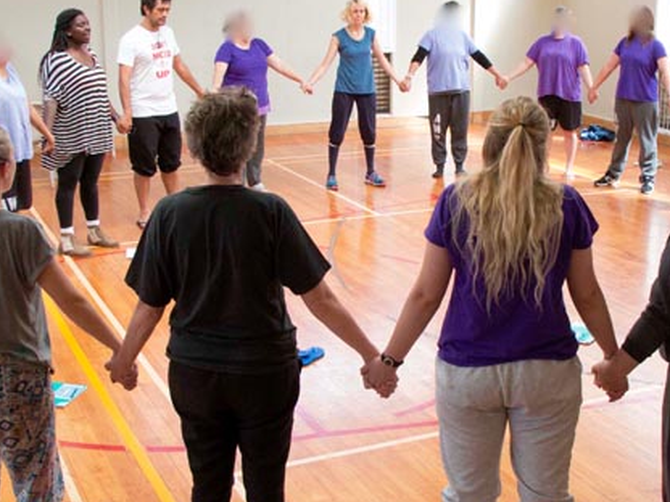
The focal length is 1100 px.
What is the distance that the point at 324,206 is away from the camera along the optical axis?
10042 millimetres

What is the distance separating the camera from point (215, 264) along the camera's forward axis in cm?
316

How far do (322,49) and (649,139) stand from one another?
16.1 ft

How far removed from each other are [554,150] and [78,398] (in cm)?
838

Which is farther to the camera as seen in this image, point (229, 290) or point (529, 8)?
point (529, 8)

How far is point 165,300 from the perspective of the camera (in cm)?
331

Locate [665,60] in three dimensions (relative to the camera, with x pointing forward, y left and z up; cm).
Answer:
(1029, -313, 181)

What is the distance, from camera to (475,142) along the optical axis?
1333cm

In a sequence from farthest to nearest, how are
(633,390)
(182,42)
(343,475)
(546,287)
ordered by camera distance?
(182,42), (633,390), (343,475), (546,287)

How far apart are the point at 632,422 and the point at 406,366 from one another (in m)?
1.35

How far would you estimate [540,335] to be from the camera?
3.03 m

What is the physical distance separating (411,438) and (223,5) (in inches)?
363

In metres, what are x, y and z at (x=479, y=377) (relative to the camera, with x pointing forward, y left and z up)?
(3.05, -0.40, -0.35)

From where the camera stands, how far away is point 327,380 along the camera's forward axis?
5.93 metres

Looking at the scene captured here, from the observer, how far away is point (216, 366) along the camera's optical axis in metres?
3.22

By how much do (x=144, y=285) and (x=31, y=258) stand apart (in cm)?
38

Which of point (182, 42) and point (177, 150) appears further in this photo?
point (182, 42)

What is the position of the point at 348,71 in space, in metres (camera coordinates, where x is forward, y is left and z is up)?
(10.46, -0.14, 1.68)

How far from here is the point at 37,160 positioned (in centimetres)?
1247

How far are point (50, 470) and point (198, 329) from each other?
81 cm

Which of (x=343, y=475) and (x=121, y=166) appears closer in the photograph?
(x=343, y=475)

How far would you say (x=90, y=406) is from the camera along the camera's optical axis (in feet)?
18.5

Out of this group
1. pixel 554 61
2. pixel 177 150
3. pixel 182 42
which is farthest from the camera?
pixel 182 42
